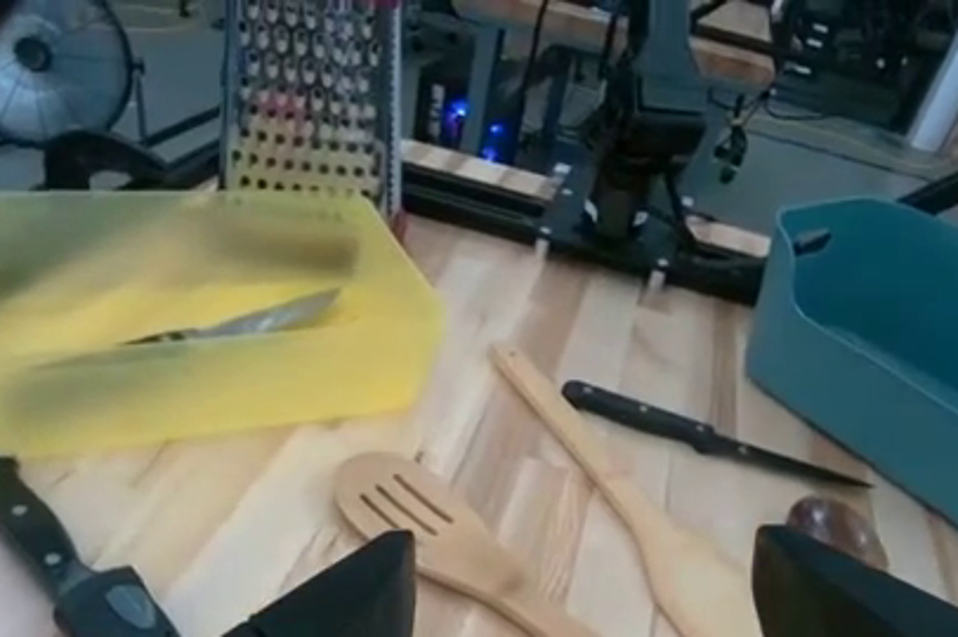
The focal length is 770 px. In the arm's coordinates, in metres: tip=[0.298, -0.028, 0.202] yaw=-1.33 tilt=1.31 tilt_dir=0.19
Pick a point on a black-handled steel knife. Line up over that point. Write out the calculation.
Black-handled steel knife: at (109, 616)
Spot straight below the gripper: below the picture
Gap right in the picture: about -0.150 m
Gap up in the picture: about 0.136 m
Picture right, in the arm's axes = (cos(yaw), sin(yaw)) = (cos(-1.33), sin(-1.33)) = (0.238, -0.971)
Picture up, in the arm's axes = (-sin(yaw), cos(yaw)) = (0.971, 0.238)
Move = gap right * picture right + gap up * picture up = -0.150 * (0.238, -0.971) + 0.136 * (0.971, 0.238) = (0.096, 0.178) m
Goal = tip + move = (0.298, -0.028) + (0.096, 0.178) = (0.394, 0.150) m
Length of the move = sqrt(0.096^2 + 0.178^2) = 0.202 m
Lined up to begin with (within 0.02 m)? 0.202 >= 0.02, so no
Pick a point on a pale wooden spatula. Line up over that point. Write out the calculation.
Pale wooden spatula: at (392, 494)
Spot straight below the gripper: below the picture
Gap right in the picture: about -0.046 m
Gap up in the picture: about 0.243 m
Picture right, in the arm's axes = (cos(yaw), sin(yaw)) = (cos(-1.33), sin(-1.33)) = (0.238, -0.971)
Picture up, in the arm's axes = (-sin(yaw), cos(yaw)) = (0.971, 0.238)
Move = gap right * picture right + gap up * picture up = -0.046 * (0.238, -0.971) + 0.243 * (0.971, 0.238) = (0.225, 0.102) m
Goal = tip + move = (0.298, -0.028) + (0.225, 0.102) = (0.523, 0.074) m
Length of the move = sqrt(0.225^2 + 0.102^2) = 0.247 m
Lined up to begin with (within 0.02 m)? 0.247 >= 0.02, so no
